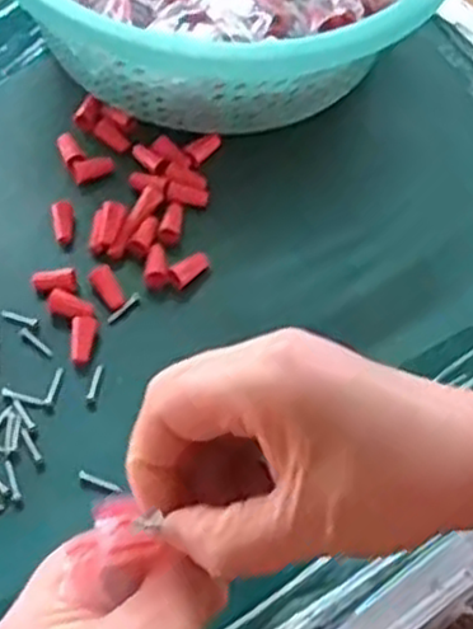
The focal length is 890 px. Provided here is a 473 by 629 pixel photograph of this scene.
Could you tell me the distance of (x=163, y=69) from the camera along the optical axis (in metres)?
0.45

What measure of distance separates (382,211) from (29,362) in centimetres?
21.5

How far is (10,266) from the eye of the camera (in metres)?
0.47

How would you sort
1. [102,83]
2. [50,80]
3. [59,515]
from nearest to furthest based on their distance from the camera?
1. [59,515]
2. [102,83]
3. [50,80]

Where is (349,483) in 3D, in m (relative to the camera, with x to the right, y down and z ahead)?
(0.035, 0.052, 0.276)

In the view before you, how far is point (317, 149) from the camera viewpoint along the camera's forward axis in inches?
20.35

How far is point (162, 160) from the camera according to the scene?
49.9 cm

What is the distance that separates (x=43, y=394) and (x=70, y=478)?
4.6cm

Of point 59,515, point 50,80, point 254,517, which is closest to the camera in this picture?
point 254,517

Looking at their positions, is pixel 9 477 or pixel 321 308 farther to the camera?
pixel 321 308

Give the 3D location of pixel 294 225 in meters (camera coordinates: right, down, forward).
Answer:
(0.033, -0.051, 0.504)

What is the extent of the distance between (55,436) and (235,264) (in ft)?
0.45

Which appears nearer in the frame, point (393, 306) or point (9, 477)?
point (9, 477)

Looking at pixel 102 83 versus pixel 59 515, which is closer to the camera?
pixel 59 515

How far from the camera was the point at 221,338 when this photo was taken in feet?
1.53

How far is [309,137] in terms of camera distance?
0.52 m

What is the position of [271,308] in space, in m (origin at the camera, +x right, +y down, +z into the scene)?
(0.019, -0.004, 0.486)

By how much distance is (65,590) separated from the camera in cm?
29.0

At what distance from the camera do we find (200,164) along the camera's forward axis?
0.50 meters

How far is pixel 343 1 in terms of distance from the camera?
18.99 inches

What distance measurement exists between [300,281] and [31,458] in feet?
0.57

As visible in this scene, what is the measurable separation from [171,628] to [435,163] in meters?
0.33

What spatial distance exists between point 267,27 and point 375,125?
0.317ft
